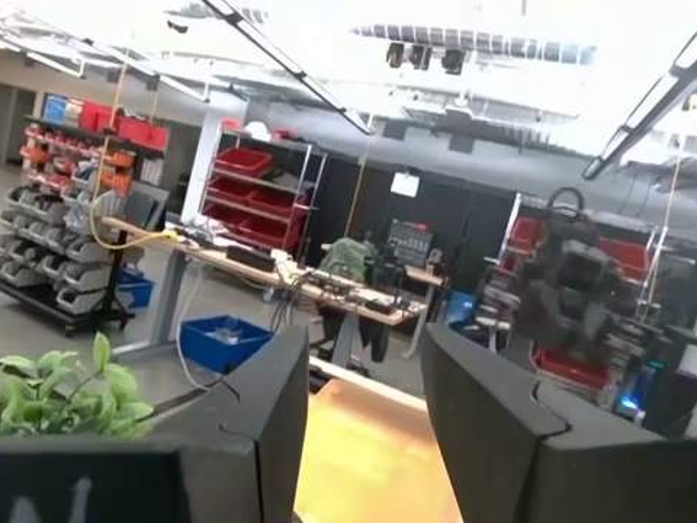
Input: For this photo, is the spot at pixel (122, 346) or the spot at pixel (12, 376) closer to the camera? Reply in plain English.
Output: The spot at pixel (12, 376) is closer.
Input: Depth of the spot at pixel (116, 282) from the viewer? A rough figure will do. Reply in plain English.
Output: About 3.3 m from the camera.
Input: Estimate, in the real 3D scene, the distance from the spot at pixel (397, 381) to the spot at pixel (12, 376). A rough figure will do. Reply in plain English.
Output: My estimate is 3.6 m.
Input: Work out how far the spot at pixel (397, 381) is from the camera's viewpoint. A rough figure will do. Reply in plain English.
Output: I'd estimate 3.8 m.
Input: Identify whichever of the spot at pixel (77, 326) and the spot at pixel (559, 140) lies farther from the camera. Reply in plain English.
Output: The spot at pixel (559, 140) lies farther out.
